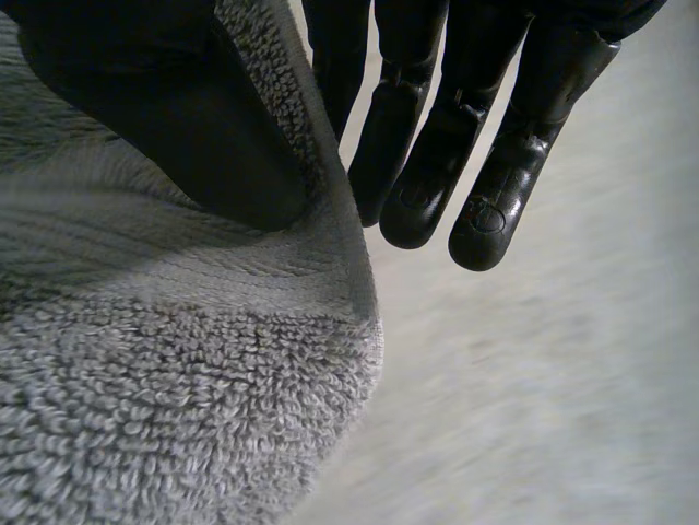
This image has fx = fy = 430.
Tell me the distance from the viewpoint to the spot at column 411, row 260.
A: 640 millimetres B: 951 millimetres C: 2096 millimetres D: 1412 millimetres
A
